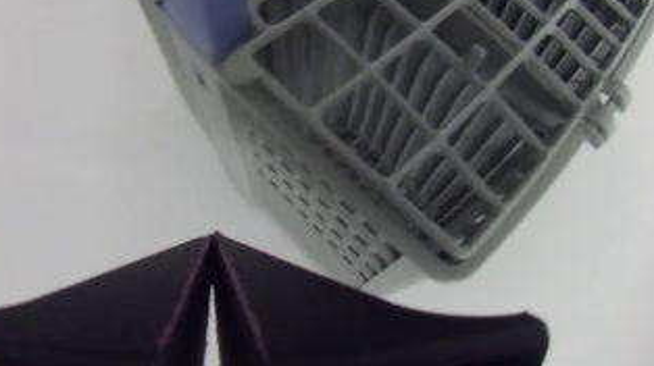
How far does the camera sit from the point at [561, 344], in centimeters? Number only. 19.6
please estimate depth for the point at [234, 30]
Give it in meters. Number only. 0.090
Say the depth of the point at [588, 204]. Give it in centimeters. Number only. 22.0
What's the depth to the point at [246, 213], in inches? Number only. 8.2
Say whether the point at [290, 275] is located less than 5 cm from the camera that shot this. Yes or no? no
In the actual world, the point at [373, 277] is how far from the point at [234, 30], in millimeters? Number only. 83
